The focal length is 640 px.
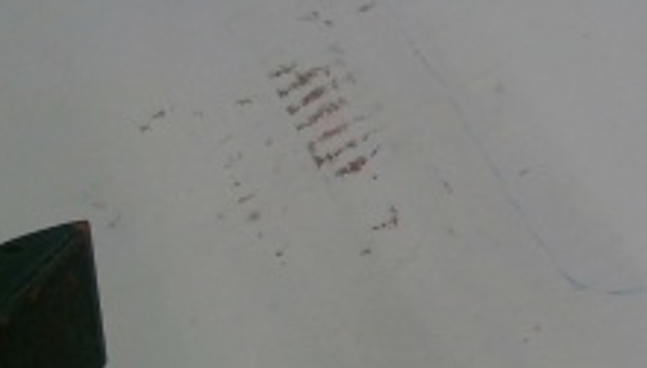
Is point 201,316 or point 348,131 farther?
point 348,131

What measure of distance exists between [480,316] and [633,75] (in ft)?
0.509

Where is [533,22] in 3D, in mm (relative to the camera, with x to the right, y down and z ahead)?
(115, -88, 347)

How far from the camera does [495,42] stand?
34.4cm

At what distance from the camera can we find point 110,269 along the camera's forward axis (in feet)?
1.011

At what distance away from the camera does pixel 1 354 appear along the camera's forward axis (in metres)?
0.069

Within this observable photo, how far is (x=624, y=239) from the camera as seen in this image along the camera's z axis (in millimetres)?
300

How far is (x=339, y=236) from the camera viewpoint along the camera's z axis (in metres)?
0.308

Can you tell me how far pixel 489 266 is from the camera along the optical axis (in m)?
0.299

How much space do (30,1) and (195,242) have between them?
176 mm

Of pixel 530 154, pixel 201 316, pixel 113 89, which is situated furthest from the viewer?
pixel 113 89

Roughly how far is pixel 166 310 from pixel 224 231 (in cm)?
4.6

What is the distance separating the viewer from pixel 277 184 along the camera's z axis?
1.049ft

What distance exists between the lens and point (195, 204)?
31.8cm

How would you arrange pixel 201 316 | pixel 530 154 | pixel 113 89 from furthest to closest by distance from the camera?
pixel 113 89 → pixel 530 154 → pixel 201 316

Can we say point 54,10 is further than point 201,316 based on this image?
Yes

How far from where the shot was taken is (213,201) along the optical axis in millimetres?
318

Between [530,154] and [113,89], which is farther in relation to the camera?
[113,89]

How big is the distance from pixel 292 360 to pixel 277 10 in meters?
0.189

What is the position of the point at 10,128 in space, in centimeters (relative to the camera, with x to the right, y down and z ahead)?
(-16.3, -2.9, 33.9)

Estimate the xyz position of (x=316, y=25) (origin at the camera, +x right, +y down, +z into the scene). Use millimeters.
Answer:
(-4, -87, 353)

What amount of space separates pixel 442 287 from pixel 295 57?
144 mm

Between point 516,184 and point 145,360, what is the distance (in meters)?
0.195
